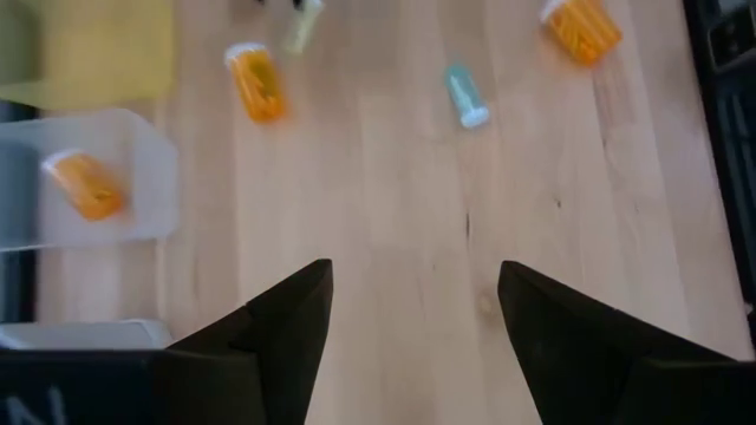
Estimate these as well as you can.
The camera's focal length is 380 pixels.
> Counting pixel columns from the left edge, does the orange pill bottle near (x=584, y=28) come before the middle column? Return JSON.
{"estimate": "no"}
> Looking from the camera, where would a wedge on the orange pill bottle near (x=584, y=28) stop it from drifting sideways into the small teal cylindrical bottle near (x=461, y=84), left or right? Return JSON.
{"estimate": "left"}
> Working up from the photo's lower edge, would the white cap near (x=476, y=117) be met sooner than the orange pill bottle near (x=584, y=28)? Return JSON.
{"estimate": "yes"}
